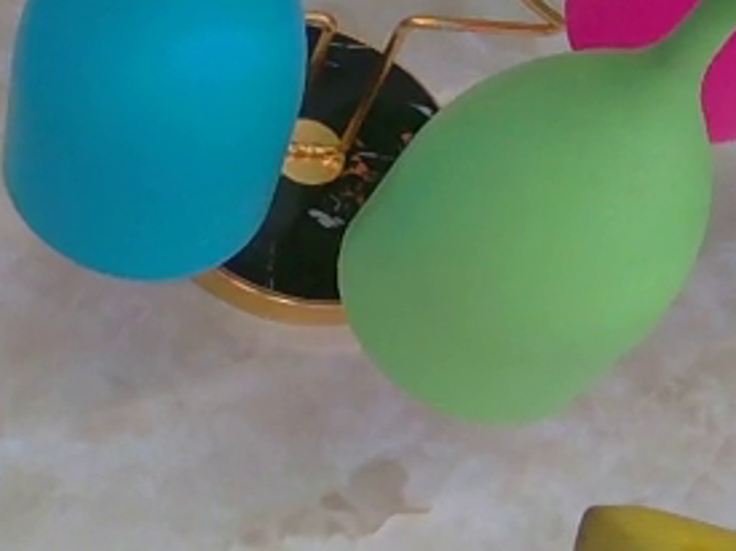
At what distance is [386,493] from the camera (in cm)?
44.6

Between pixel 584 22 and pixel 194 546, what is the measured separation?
24.0 centimetres

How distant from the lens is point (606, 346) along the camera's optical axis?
27.1 cm

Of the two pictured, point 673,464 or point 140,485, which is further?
point 673,464

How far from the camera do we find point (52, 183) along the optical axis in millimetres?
262

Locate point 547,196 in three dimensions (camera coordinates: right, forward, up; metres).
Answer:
(0.040, 0.244, 0.018)

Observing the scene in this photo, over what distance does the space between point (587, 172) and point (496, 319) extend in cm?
4.5

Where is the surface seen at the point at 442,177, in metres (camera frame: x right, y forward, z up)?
(0.018, 0.263, 0.024)

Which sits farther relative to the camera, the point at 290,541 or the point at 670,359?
the point at 670,359

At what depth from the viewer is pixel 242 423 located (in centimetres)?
43.9

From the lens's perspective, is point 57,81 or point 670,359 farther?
point 670,359

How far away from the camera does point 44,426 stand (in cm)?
41.1

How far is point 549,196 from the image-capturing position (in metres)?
0.24

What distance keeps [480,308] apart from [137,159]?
0.298 ft

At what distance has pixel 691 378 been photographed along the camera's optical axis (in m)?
0.52

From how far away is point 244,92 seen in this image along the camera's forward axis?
0.810 ft

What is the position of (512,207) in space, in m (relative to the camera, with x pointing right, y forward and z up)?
(0.033, 0.248, 0.016)

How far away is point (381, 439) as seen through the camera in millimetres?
456

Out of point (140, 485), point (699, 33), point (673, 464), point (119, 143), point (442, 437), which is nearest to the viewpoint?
point (699, 33)

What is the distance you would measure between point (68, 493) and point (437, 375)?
7.19 inches

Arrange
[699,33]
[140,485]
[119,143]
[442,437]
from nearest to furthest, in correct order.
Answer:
[699,33] → [119,143] → [140,485] → [442,437]

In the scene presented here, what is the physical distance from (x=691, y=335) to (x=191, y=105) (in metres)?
0.35

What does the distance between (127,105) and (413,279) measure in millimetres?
87
